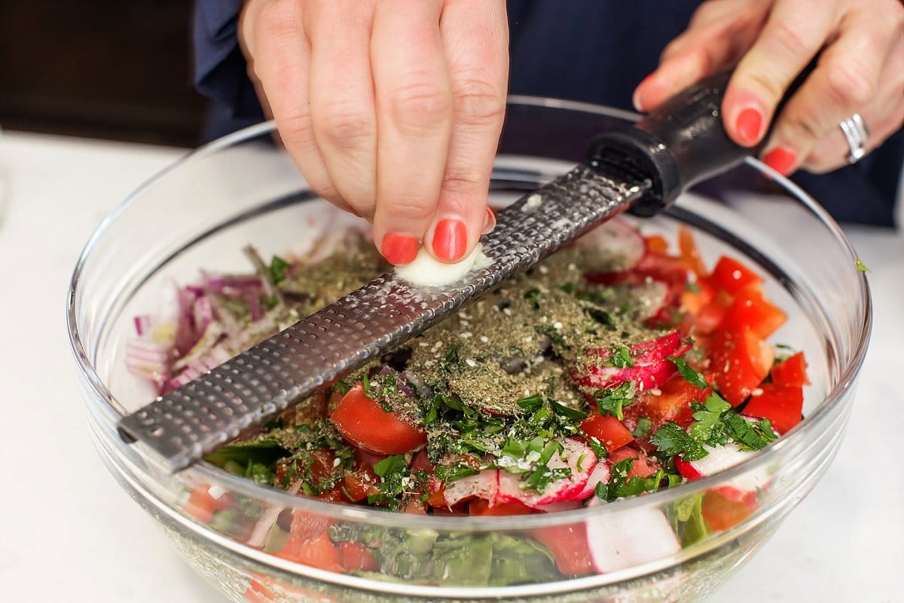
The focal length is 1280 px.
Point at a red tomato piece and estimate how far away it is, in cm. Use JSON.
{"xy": [374, 425], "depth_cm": 40.0}
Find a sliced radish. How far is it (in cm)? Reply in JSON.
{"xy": [557, 488], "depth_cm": 38.0}
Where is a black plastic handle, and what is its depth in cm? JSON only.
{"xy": [677, 143], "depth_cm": 46.6}
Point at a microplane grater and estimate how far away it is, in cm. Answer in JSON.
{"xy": [416, 308], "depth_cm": 39.3}
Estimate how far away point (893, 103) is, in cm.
54.0
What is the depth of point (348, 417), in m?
0.403
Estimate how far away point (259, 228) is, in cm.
57.2
